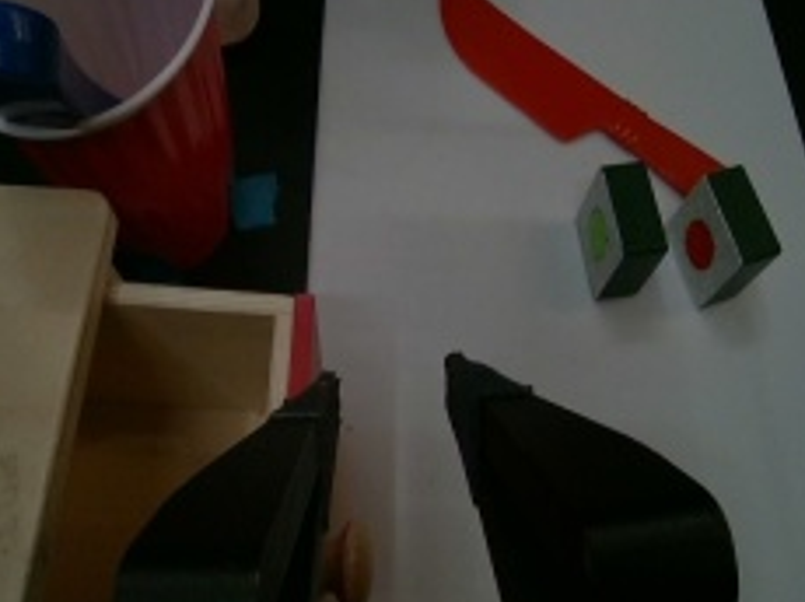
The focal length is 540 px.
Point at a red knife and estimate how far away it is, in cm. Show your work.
Pixel: (568, 103)
Opposite edges: (543, 127), (584, 70)
Size in pixels = sqrt((584 - 543)^2 + (127 - 70)^2) = 70 px
Physical size ≈ 3.7 cm
Depth = focal length * physical size / size in pixels = 540 * 3.7 / 70 = 28.5 cm
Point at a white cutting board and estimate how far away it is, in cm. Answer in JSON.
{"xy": [446, 218], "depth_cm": 25.6}
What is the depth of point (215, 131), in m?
0.20
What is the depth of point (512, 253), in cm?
25.0
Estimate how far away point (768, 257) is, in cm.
21.4
